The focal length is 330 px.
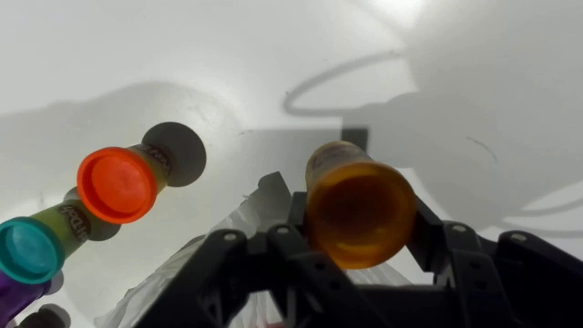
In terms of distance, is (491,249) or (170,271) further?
(170,271)

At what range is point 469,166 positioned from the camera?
9.93 inches

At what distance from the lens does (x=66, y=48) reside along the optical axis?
0.806 feet

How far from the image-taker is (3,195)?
0.287 metres

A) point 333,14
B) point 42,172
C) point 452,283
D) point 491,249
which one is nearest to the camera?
point 452,283

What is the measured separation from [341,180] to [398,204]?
0.028 m

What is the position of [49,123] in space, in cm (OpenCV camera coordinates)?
(-19.3, -3.4, 26.4)

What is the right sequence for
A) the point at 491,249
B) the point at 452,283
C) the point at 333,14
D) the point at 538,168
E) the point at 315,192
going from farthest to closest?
the point at 538,168 > the point at 333,14 > the point at 315,192 > the point at 491,249 > the point at 452,283

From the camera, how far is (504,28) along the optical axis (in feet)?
0.731

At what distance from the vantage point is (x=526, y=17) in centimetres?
22.0

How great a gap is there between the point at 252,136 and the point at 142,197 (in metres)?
0.088

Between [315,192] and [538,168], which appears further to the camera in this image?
[538,168]

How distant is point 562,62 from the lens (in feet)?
0.743

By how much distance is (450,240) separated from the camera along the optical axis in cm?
11.7

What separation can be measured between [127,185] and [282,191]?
0.111 meters

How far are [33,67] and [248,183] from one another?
0.600 ft

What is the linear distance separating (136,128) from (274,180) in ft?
0.377

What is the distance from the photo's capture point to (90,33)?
0.791 ft

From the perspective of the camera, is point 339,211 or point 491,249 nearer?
point 491,249

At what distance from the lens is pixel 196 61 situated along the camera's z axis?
0.796 feet

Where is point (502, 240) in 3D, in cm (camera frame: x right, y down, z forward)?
(7.4, 2.6, 11.9)

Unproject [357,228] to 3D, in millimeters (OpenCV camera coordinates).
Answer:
(29, 28, 150)

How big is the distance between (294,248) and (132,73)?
205mm
